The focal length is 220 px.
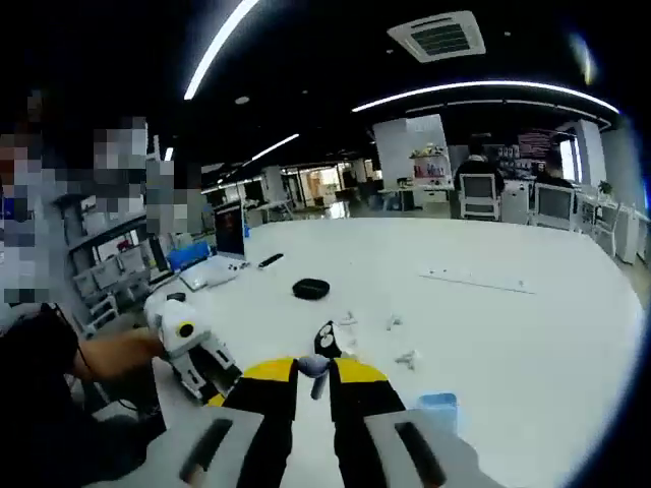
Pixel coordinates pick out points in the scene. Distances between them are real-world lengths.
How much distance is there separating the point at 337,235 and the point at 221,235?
0.547 m

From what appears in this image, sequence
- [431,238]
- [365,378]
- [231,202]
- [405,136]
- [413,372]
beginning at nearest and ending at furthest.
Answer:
[365,378]
[413,372]
[431,238]
[231,202]
[405,136]

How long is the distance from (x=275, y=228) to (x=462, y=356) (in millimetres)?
1478

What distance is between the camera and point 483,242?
1.771 feet

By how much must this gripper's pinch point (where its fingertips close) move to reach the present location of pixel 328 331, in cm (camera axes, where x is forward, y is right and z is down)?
(16.9, 0.4, 5.2)

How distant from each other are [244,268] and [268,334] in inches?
17.91

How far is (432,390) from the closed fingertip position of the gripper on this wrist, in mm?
174

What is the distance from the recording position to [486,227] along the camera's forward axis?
66.6cm

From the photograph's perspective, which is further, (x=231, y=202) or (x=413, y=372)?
(x=231, y=202)

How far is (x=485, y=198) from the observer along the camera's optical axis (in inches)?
70.56

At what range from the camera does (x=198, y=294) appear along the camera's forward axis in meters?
0.624

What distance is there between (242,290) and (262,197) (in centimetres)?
558.8

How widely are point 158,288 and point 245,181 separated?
5458 mm

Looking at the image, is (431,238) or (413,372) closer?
(413,372)

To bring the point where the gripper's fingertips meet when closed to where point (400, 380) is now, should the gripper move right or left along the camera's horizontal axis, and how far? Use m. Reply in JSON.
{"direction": "right", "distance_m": 0.092}

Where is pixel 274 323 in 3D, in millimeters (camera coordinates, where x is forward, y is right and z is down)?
(407, -86, 131)

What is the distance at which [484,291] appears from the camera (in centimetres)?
33.1

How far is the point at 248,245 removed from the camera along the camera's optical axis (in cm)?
118.2

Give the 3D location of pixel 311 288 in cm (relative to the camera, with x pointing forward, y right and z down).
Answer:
(47.2, -1.3, 6.7)

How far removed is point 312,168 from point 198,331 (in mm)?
5791

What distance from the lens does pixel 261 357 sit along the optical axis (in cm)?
31.9

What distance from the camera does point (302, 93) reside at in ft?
8.667

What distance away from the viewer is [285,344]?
1.126 ft

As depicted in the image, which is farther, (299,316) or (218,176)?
(218,176)

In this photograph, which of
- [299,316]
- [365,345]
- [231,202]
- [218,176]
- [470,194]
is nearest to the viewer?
[365,345]

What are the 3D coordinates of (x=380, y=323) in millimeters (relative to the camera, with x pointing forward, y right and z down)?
(343, 108, 112)

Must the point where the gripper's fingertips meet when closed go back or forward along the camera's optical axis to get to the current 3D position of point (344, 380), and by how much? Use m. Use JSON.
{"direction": "back", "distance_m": 0.046}
